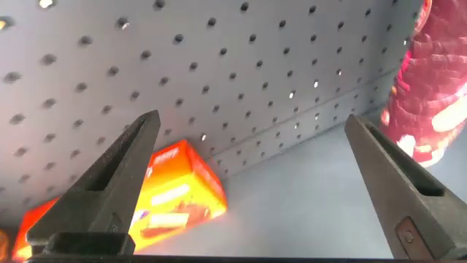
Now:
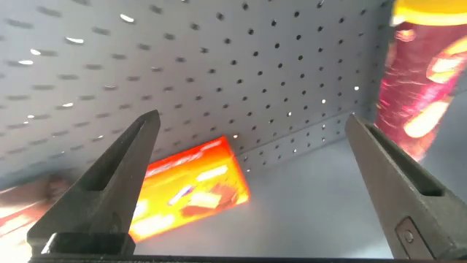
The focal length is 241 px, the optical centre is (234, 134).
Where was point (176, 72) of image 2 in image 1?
[88, 62]
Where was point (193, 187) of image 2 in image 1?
[148, 210]
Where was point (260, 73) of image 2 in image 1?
[223, 52]
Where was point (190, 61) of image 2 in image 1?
[104, 42]
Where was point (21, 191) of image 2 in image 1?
out of view
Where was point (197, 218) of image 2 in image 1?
[164, 237]
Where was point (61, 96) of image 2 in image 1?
out of view
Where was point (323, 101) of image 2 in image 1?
[315, 84]
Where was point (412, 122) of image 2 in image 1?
[442, 112]
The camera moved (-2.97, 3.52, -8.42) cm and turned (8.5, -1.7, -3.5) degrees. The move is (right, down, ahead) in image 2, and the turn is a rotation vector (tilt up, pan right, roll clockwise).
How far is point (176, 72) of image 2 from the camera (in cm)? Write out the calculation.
In image 1: (88, 62)
Lens distortion: small
Without the rotation = (88, 62) rotated by (-8.5, 1.7, 3.5) degrees = (106, 92)
Parallax in x = 106 - 176 = -70 px
Pixels from centre = 106 - 234 = -128 px
Depth = (focal length × move right - pixels from centre × move ahead) / parallax = (241 × (-2.97) - (-128) × (-8.42)) / (-70) = (-715.77 - 1077.76) / (-70) = -1793.53 / (-70) = 25.6 cm
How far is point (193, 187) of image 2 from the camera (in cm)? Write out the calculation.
In image 1: (148, 210)
Lens distortion: small
Without the rotation = (148, 210) rotated by (-8.5, 1.7, 3.5) degrees = (145, 245)
Parallax in y = 245 - 187 = 58 px
Pixels from centre = 245 - 134 = 111 px
Depth = (focal length × move down - pixels from centre × move ahead) / parallax = (241 × 3.52 - 111 × (-8.42)) / 58 = (848.32 - (-934.62)) / 58 = 1782.94 / 58 = 30.7 cm
